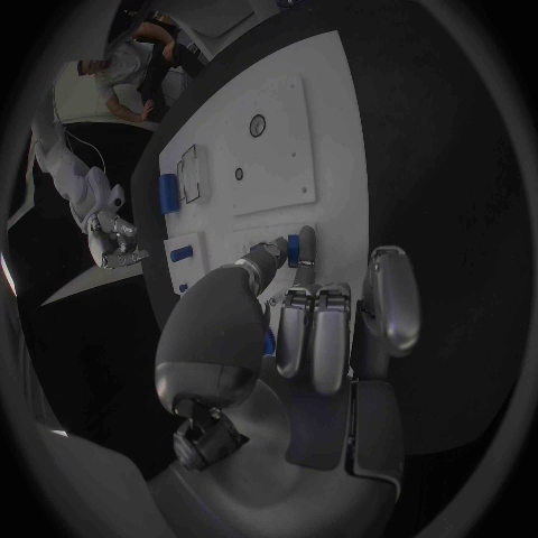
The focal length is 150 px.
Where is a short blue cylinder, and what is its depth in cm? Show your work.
Location: (168, 196)
Opposite edges: (166, 174), (170, 211)
Size in the image = sqrt((170 - 166)^2 + (211 - 174)^2) = 37 px
True size ≈ 5.9 cm
Depth = focal length * true size / size in the image = 150 * 5.9 / 37 = 23.9 cm
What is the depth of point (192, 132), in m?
0.20
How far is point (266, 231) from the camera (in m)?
0.17
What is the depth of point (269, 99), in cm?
12.7
